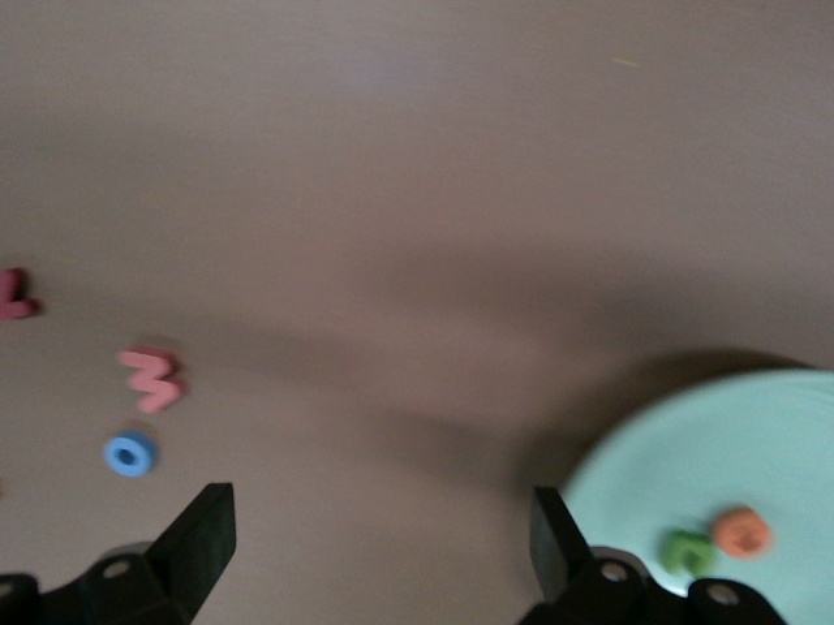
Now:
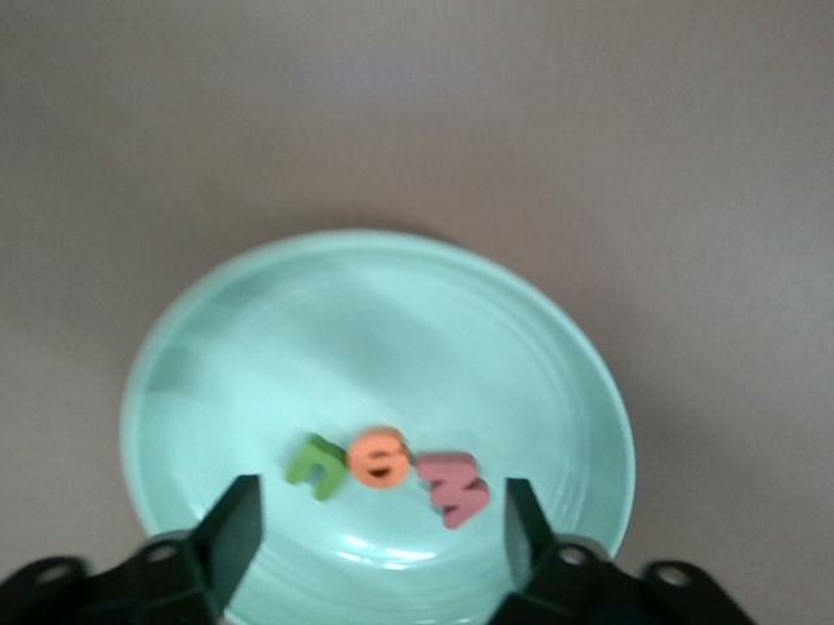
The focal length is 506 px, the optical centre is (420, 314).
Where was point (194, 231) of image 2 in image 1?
[540, 410]
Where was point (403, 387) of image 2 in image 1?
[744, 472]
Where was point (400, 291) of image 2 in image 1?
[730, 405]
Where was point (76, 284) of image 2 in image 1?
[453, 476]
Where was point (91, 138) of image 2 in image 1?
[447, 373]
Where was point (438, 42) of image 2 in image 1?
[705, 218]
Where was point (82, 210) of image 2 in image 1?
[449, 423]
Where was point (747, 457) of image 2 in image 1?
out of view
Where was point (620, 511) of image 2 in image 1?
out of view
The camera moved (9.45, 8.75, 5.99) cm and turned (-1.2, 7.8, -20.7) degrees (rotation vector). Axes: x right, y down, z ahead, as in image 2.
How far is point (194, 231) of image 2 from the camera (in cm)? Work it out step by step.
Match in image 1: (540, 410)
Lens distortion: small
Without the rotation = (540, 410) rotated by (1.2, -7.8, 20.7) degrees = (432, 421)
Disparity in x = 432 - 194 = 238 px
Pixels from centre = 432 - 420 = 12 px
Depth = (focal length * move right - pixels from centre * move ahead) / disparity = (506 * 9.45 - 12 * 5.99) / 238 = (4781.7 - 71.88) / 238 = 4709.82 / 238 = 19.8 cm
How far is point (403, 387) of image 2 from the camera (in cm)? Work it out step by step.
Match in image 1: (744, 472)
Lens distortion: small
Without the rotation = (744, 472) rotated by (1.2, -7.8, 20.7) degrees = (586, 536)
Disparity in x = 586 - 403 = 183 px
Pixels from centre = 586 - 420 = 166 px
Depth = (focal length * move right - pixels from centre * move ahead) / disparity = (506 * 9.45 - 166 * 5.99) / 183 = (4781.7 - 994.34) / 183 = 3787.36 / 183 = 20.7 cm
